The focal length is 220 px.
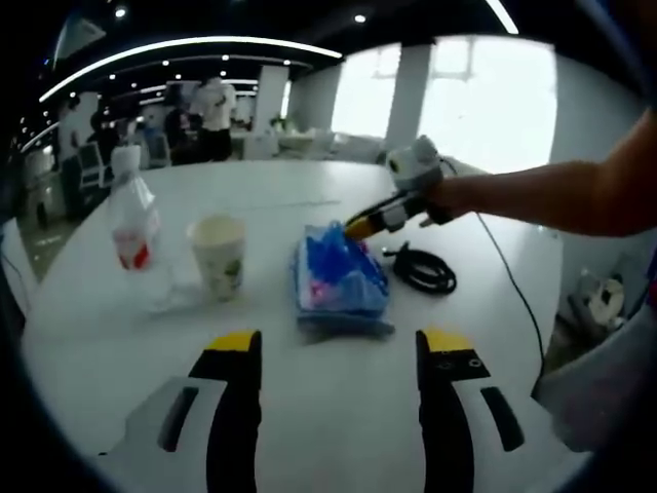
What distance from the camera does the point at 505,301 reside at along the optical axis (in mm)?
285

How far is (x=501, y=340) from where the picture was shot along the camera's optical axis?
0.210m

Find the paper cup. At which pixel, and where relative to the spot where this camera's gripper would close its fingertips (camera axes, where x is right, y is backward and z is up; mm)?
[218,266], offset (-116, -68, 25)

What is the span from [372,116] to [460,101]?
169.7 cm

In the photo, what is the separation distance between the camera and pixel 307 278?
0.246 m

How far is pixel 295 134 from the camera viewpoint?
3101mm

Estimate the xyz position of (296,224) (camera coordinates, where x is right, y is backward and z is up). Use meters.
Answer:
(-0.079, -0.415, 0.031)

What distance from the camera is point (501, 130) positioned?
158.9 cm

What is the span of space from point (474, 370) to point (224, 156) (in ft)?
9.264

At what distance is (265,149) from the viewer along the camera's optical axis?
2.807 m

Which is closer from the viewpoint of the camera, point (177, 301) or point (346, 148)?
point (177, 301)

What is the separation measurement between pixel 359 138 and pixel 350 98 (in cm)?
189.6

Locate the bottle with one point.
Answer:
(133,231)

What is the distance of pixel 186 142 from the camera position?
6.031ft

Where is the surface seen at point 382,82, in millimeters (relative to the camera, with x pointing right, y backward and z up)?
(755, -2897, 2638)

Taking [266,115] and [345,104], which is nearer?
[345,104]

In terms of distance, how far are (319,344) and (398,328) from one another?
0.305ft

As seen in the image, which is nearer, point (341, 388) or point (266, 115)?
point (341, 388)

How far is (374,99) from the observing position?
10.312 feet
